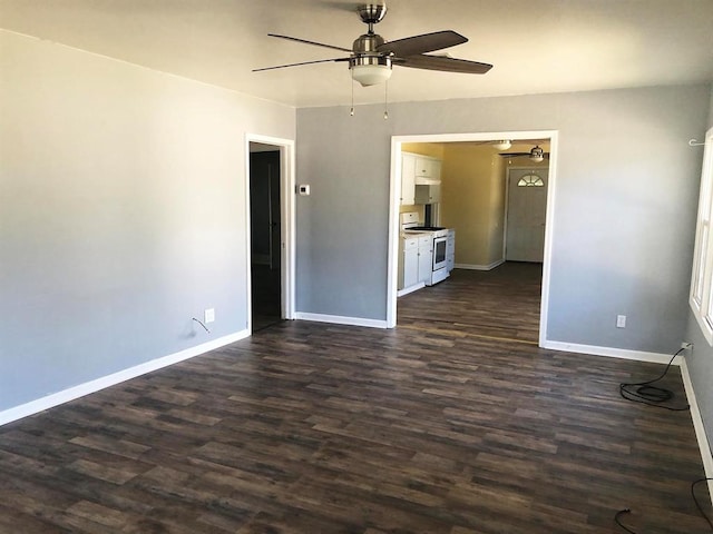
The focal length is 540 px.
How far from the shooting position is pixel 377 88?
506cm

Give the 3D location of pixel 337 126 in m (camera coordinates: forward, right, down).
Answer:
(6.09, -0.22, -1.58)

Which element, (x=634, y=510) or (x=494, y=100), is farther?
(x=494, y=100)

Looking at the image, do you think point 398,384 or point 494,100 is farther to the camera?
point 494,100

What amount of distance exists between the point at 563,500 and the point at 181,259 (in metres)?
3.54

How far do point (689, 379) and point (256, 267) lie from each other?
25.8ft

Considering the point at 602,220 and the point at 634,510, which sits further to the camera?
the point at 602,220

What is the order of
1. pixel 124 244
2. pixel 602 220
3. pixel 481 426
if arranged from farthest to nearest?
pixel 602 220 > pixel 124 244 > pixel 481 426

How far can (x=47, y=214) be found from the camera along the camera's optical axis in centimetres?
362

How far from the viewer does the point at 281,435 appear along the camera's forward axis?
3.38 meters

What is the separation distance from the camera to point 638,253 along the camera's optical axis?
494cm

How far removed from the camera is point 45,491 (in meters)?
2.72

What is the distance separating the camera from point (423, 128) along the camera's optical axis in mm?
5699

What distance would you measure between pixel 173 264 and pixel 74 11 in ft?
7.27

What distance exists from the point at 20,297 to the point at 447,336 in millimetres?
3936

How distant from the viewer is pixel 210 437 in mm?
3336

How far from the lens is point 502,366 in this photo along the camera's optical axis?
483 centimetres

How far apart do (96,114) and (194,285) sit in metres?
1.71

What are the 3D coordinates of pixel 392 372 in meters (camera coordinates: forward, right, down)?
(4.64, 0.31, 0.90)

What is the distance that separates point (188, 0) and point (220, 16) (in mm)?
251

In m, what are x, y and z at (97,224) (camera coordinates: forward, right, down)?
(3.98, -1.89, -0.31)

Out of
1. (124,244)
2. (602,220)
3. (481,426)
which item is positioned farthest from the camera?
(602,220)

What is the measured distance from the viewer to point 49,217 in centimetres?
364
